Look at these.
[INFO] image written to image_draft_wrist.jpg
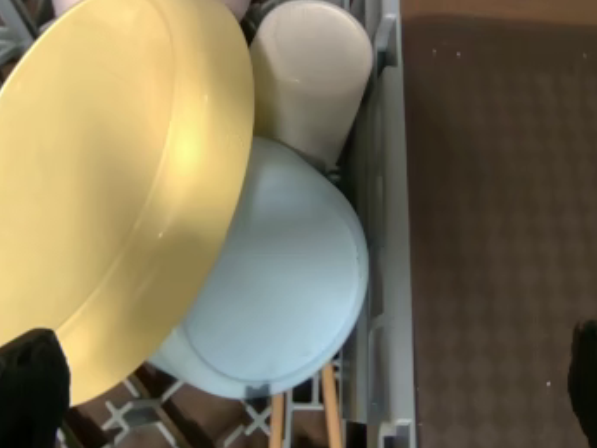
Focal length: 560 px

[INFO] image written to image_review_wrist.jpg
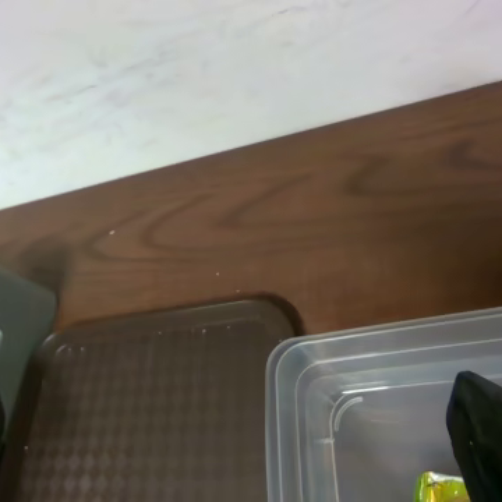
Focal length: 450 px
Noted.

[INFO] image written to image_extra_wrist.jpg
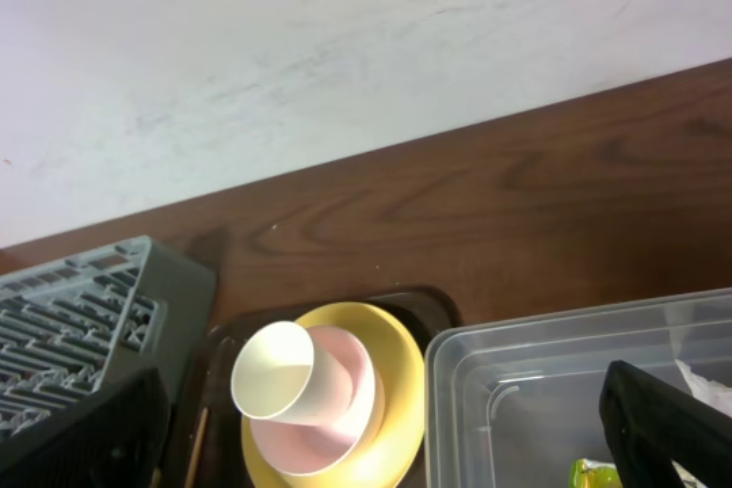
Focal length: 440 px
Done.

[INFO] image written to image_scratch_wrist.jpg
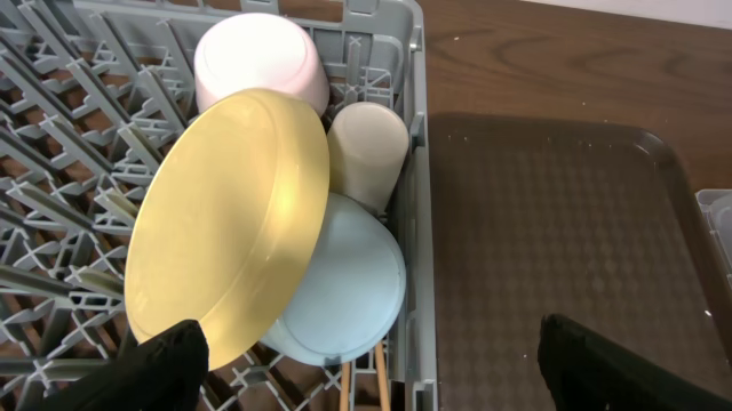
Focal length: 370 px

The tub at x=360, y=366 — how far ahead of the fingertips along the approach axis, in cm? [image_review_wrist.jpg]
16.8cm
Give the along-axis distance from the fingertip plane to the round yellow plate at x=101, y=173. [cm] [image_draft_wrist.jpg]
10.2cm
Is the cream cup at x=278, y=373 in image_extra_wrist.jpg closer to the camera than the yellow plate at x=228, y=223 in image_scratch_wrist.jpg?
no
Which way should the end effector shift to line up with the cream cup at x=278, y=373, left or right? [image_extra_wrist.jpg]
left
